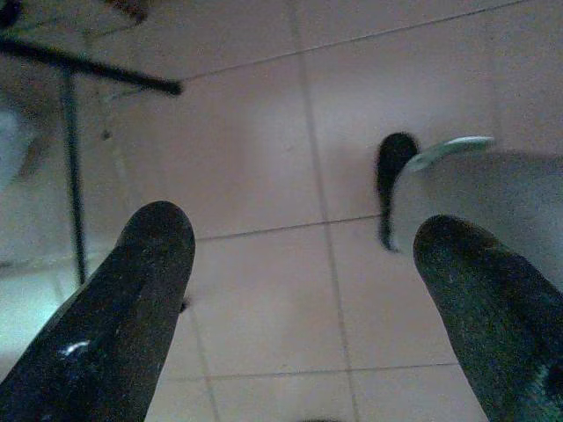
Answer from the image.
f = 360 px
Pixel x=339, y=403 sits 27.6 inches from the camera.
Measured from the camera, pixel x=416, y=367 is 25.9 inches away.
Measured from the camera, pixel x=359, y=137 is 23.7 inches away.
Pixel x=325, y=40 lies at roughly 23.0 inches from the camera.
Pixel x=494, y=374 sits 2.7 inches from the camera.
